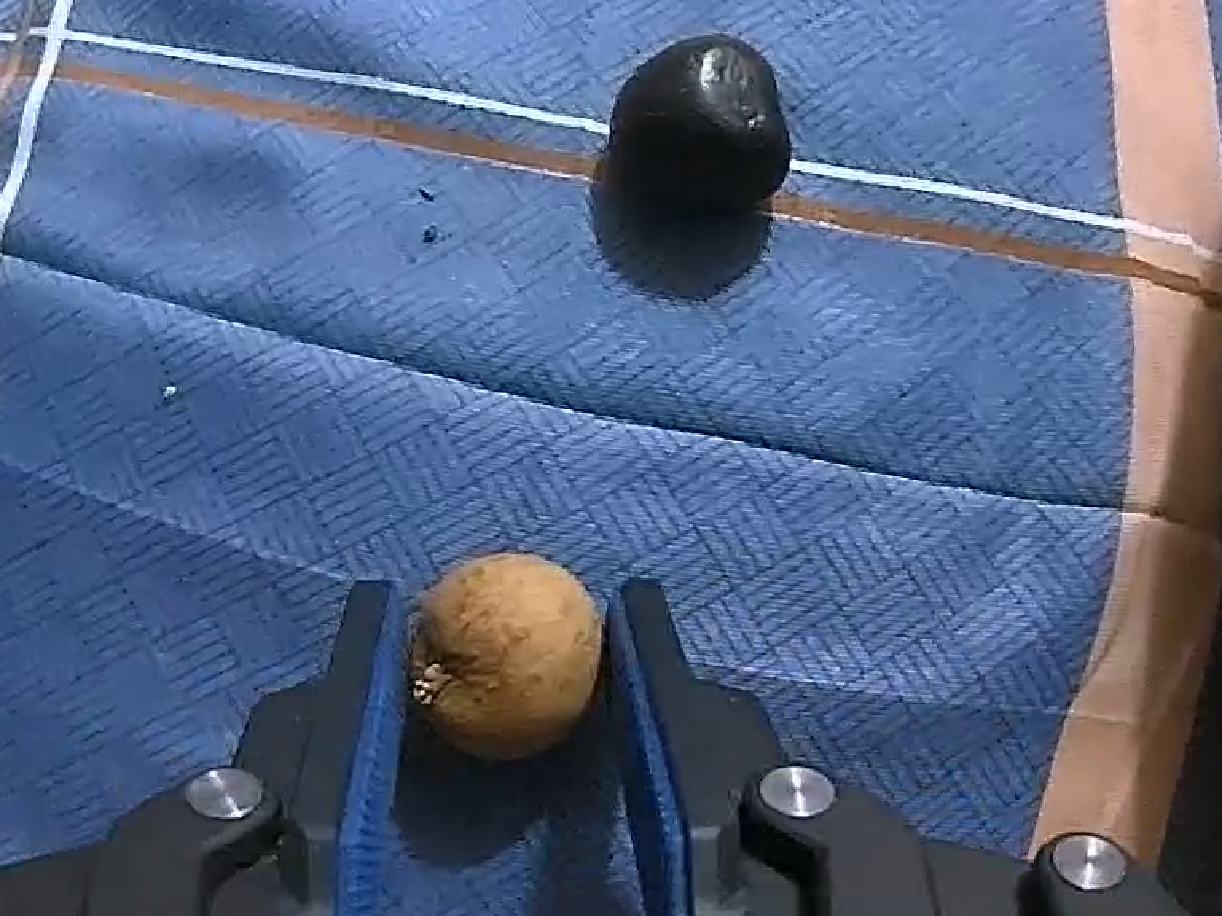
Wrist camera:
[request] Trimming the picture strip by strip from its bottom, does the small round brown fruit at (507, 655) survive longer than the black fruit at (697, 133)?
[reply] No.
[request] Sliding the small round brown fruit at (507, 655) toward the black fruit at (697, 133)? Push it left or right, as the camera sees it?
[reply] Right.
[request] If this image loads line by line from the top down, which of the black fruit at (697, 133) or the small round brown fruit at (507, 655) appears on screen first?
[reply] The black fruit.
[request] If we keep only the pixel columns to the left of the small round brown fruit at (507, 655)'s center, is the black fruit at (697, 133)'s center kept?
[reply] No.
